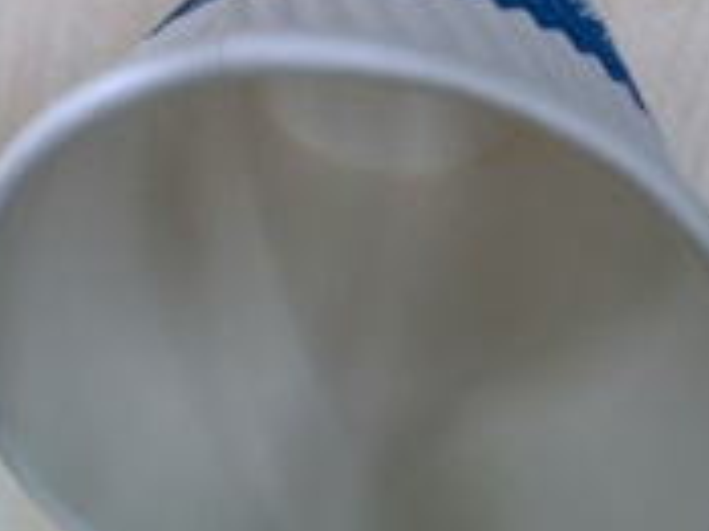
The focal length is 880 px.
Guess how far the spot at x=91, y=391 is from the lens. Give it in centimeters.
Approximately 9.3 centimeters

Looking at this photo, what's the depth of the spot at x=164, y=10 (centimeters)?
Approximately 16.8 centimeters

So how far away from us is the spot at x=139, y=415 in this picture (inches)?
Approximately 3.8 inches

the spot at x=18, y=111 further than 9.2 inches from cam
No

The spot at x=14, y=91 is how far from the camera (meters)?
Approximately 0.165 meters

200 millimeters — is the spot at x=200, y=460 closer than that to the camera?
Yes

